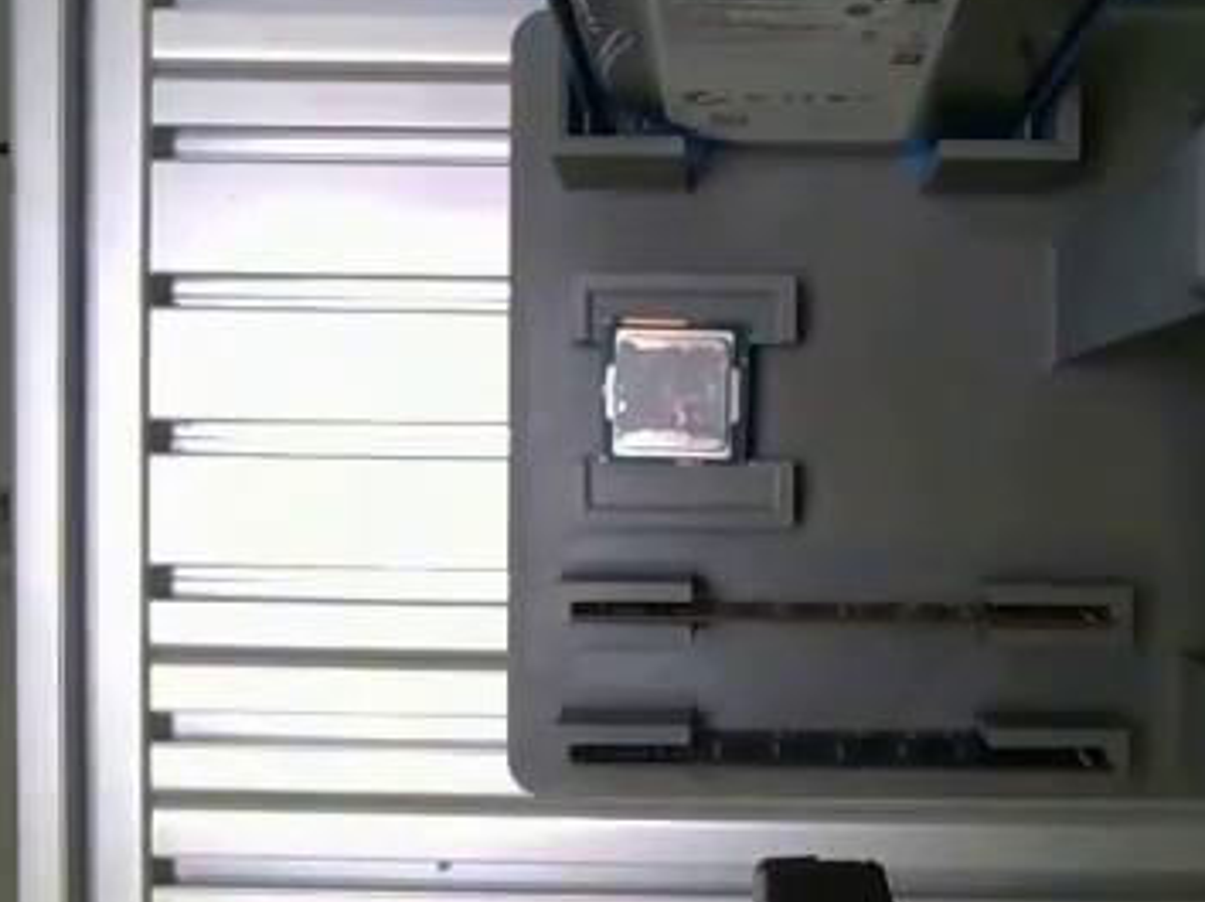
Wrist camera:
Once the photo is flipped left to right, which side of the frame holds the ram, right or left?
Left

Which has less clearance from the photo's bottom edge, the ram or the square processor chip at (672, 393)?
The ram

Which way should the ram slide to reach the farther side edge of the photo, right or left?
Left

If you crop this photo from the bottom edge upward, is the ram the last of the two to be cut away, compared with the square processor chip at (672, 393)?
No

